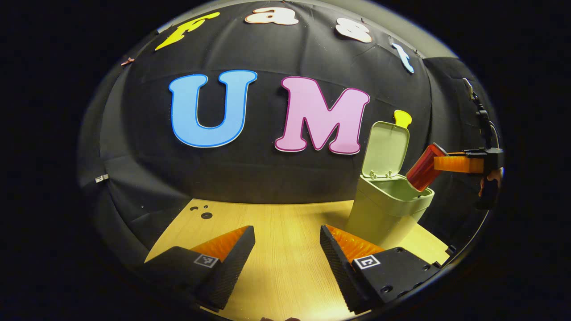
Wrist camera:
[request] Does the camera see the spot at [338, 236] at a greater distance than the wooden table @ [285, 263]?
[reply] no
[request] Is the spot at [270, 261] or is the pale green bin @ [388, 214] the farther one from the camera? Tell me briefly.
[reply] The spot at [270, 261] is farther.
[request] Estimate depth: the spot at [323, 112]. Tell me briefly.
[reply] Somewhere near 46.2 cm.
[request] Any idea how far the wooden table @ [285, 263] is from the pale green bin @ [388, 214]? Tell me briefly.
[reply] Around 32.9 cm, point to point.
[request] i need the depth for the spot at [264, 150]
Tell me briefly.
[reply] The depth is 49.3 cm.
[request] What's the depth of the spot at [323, 172] in this frame? Tell me briefly.
[reply] I'd estimate 57.0 cm.
